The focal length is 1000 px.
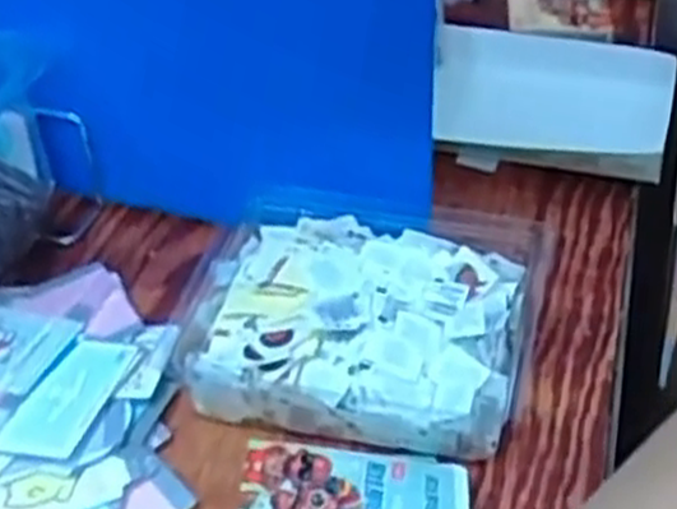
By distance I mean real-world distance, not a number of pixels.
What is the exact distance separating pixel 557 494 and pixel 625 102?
45.1 cm

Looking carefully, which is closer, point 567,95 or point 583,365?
point 583,365

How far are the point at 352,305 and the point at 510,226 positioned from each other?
0.398 feet

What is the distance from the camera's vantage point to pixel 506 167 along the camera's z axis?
0.778m

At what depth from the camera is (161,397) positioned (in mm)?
622

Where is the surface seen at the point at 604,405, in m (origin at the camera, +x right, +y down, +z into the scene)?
(0.162, 0.092, 0.600)

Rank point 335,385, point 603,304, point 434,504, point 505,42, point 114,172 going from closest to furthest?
point 434,504 < point 335,385 < point 603,304 < point 114,172 < point 505,42

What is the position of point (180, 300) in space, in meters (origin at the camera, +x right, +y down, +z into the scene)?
(-0.107, 0.031, 0.701)

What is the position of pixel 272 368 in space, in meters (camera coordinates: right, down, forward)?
(-0.037, 0.065, 0.587)

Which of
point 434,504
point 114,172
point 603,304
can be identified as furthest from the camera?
point 114,172

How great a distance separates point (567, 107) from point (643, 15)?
6.57 inches

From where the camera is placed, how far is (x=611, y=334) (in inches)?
25.12

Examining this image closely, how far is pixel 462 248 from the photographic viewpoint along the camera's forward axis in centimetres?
64.6

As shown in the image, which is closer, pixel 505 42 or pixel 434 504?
pixel 434 504

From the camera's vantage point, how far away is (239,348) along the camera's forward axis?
0.598 metres

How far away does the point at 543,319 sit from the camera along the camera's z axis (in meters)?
0.657

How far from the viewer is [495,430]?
0.563 metres

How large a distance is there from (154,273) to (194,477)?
0.193 m

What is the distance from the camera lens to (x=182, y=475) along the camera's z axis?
1.901 ft

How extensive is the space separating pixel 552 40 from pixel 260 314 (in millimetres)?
437

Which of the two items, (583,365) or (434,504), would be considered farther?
(583,365)

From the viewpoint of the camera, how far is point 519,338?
61.8 centimetres

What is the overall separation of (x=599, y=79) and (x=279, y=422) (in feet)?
1.535
